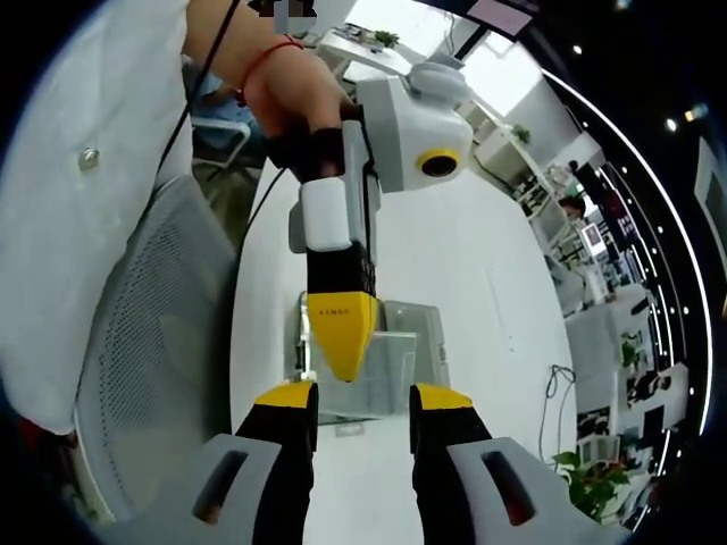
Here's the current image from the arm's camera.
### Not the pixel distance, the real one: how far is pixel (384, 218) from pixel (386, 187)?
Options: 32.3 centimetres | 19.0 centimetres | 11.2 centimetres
32.3 centimetres

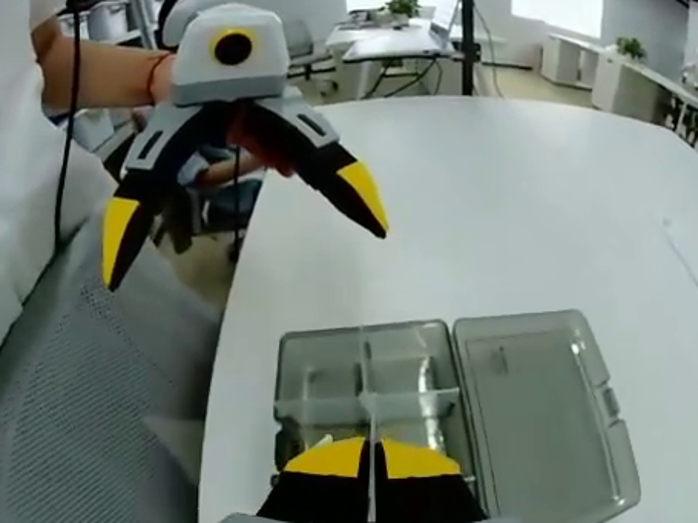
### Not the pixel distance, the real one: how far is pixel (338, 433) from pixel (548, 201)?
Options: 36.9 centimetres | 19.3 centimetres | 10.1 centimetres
36.9 centimetres

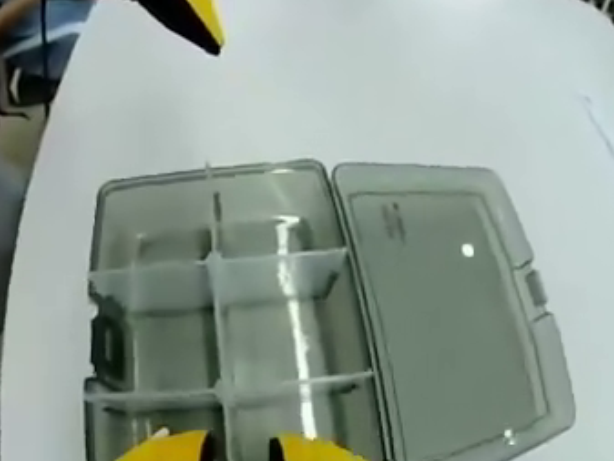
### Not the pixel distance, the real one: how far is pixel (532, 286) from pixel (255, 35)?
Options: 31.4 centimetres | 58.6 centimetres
31.4 centimetres

